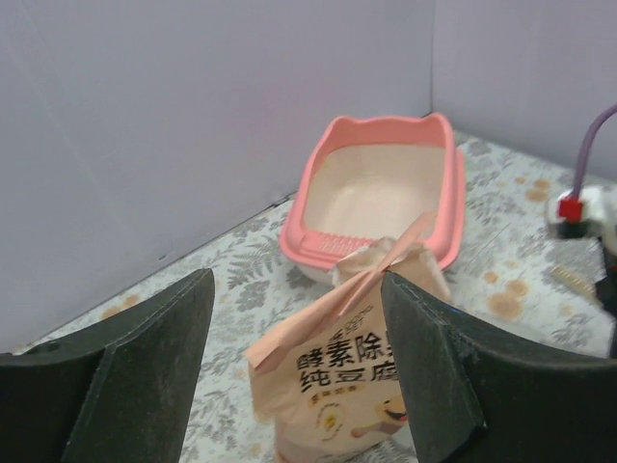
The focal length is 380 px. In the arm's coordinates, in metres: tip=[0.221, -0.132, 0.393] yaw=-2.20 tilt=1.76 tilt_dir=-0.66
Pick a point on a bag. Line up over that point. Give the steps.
Bag: at (324, 378)
Spot straight below the gripper: below the image
Offset right in the image ~ -0.008 m
Offset up in the image ~ 0.071 m
Image right, in the arm's axes = (cos(yaw), sin(yaw)) = (cos(-2.20), sin(-2.20)) = (-0.589, -0.808)
Image up, in the arm's axes = (-sin(yaw), cos(yaw)) = (0.808, -0.589)
Move = offset right * image right + offset up * image up = -0.008 * (-0.589, -0.808) + 0.071 * (0.808, -0.589) = (0.062, -0.035) m
Target = tip + move = (0.221, -0.132) + (0.062, -0.035) = (0.283, -0.167) m
Length of the move = sqrt(0.062**2 + (-0.035)**2) = 0.071 m
Lined up to begin with (within 0.02 m)? 0.071 >= 0.02, so no
